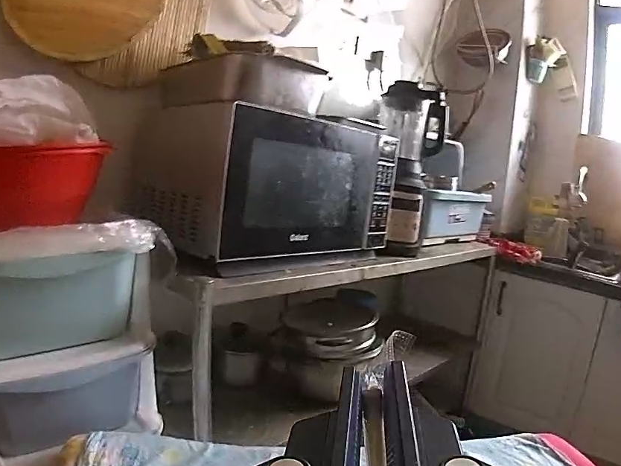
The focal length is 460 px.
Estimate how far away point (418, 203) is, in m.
1.14
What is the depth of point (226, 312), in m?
1.14
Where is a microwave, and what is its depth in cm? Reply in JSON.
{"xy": [239, 181], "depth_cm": 70.1}
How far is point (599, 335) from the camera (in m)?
1.40
